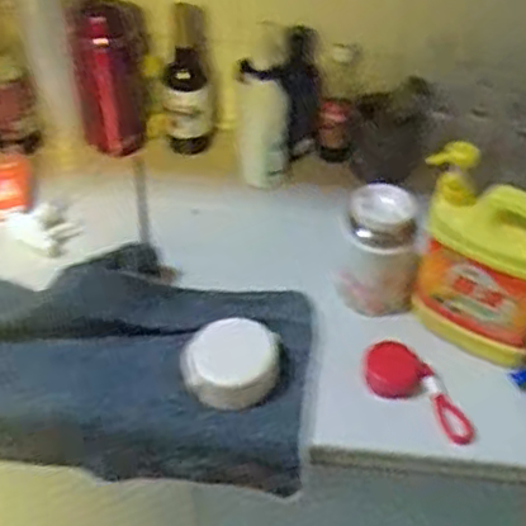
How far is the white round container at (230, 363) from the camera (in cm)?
83.0
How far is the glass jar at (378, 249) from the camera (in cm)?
90.0
